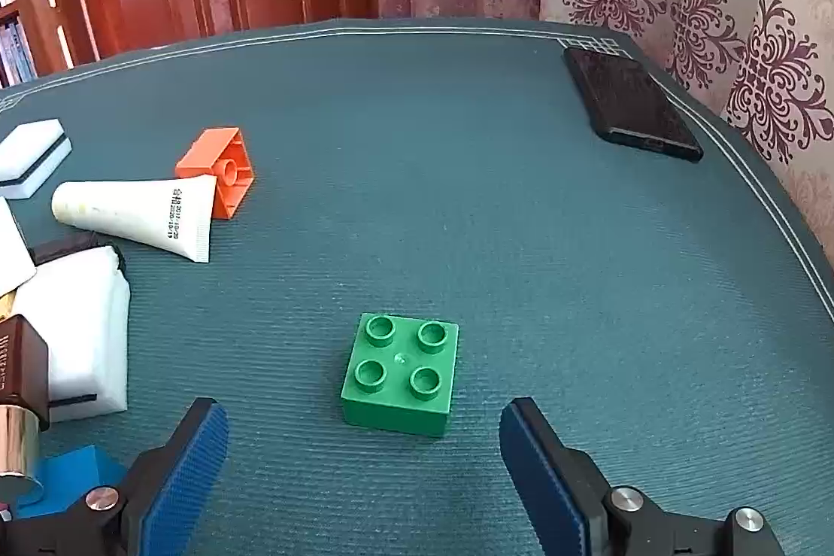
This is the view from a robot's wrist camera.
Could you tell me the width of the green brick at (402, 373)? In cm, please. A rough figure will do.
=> Maybe 3 centimetres.
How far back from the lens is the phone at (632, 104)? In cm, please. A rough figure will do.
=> Somewhere near 26 centimetres.
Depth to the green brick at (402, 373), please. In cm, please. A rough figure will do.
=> Approximately 13 centimetres.
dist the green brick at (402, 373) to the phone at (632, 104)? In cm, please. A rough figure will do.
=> Around 26 centimetres.
